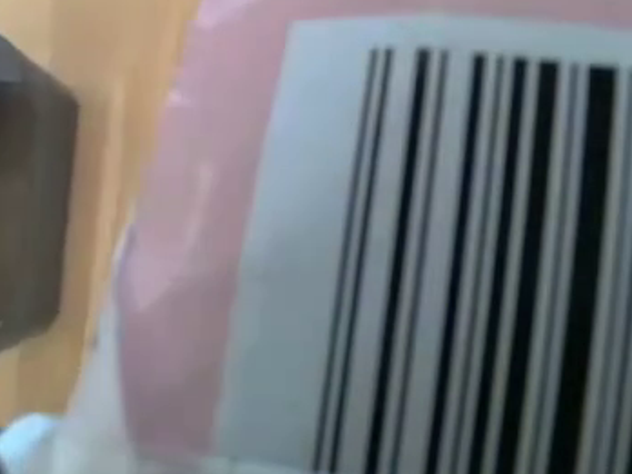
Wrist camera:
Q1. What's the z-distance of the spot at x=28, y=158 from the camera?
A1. 16.4 inches.

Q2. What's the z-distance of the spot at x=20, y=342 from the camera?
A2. 16.4 inches.

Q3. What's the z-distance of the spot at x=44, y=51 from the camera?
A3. 16.4 inches.

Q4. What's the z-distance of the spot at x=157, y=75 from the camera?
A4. 16.1 inches.

